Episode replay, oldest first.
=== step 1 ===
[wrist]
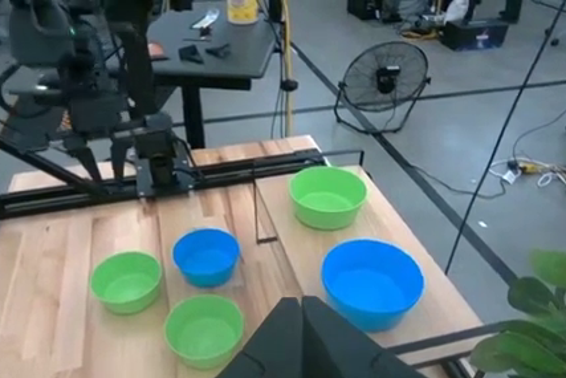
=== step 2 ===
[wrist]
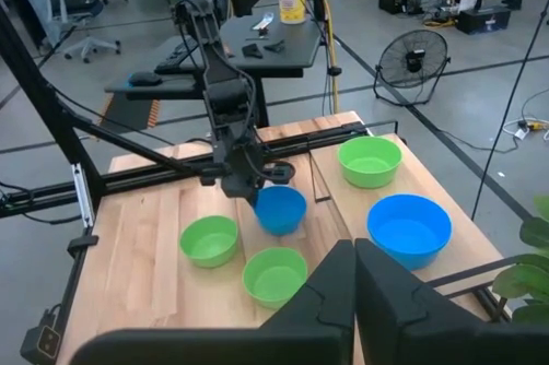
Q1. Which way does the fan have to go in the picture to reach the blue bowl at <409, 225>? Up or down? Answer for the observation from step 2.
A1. Down

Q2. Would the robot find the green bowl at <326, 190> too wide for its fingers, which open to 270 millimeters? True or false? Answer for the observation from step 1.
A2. False

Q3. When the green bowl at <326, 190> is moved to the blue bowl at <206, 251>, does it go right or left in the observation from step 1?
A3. Left

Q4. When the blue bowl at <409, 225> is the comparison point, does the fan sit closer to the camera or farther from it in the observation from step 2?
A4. Farther

